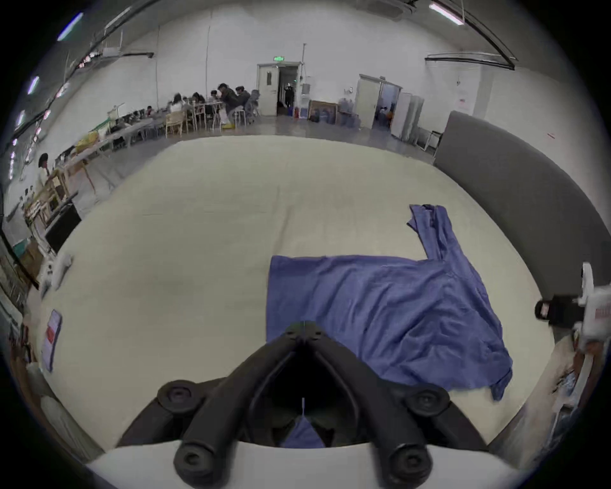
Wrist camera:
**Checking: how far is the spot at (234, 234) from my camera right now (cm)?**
36.0 cm, roughly.

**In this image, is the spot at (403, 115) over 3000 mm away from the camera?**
yes

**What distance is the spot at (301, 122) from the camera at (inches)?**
Approximately 197.0 in.

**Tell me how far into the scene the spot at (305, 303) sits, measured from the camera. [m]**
The camera is 0.268 m from the spot at (305, 303).

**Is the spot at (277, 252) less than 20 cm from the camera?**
no

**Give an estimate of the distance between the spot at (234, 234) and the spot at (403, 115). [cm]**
~731.1 cm

